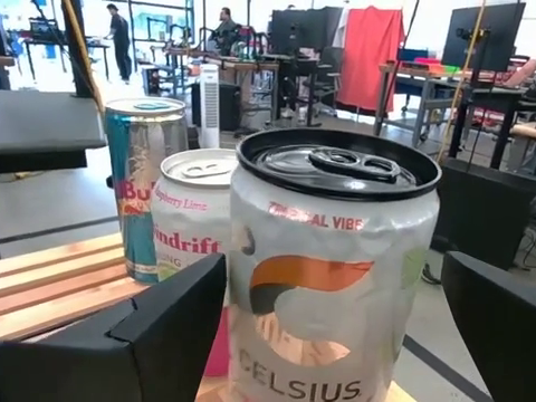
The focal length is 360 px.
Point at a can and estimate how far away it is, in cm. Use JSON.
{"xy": [335, 199], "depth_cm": 8.2}
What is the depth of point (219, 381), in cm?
20.9
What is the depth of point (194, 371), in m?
0.085
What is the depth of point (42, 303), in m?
0.257
